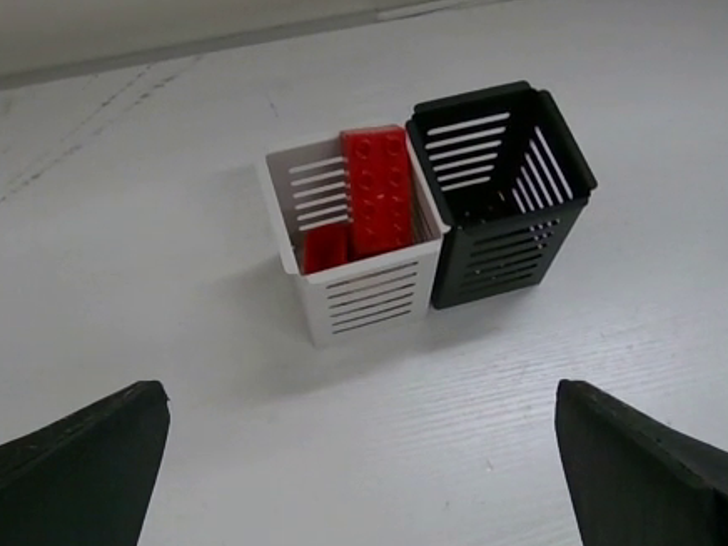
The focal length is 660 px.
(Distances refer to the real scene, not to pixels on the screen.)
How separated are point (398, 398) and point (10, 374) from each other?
24.3 centimetres

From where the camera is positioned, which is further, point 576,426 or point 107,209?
point 107,209

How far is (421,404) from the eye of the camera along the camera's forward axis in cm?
39.8

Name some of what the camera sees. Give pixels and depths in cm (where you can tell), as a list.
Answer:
- black bin [503, 189]: 45.5 cm
- white bin [354, 247]

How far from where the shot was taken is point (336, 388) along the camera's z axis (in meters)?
0.403

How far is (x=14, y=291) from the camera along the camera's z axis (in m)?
0.434

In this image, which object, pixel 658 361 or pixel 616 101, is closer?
pixel 658 361

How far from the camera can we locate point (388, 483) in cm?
37.7

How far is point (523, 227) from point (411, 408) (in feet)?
0.423

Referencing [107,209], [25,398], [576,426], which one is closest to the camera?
[576,426]

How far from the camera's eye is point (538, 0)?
0.552 metres

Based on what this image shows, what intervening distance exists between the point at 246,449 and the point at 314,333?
0.266 ft

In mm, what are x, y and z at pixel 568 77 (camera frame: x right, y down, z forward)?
(159, -151, 515)

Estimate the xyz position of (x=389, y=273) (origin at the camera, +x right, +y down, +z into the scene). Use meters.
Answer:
(0.014, 0.001, 0.345)

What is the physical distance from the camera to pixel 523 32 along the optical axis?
0.536 m

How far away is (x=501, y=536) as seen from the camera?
362mm

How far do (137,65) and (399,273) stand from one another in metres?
0.313

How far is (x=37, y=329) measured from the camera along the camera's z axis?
0.422m
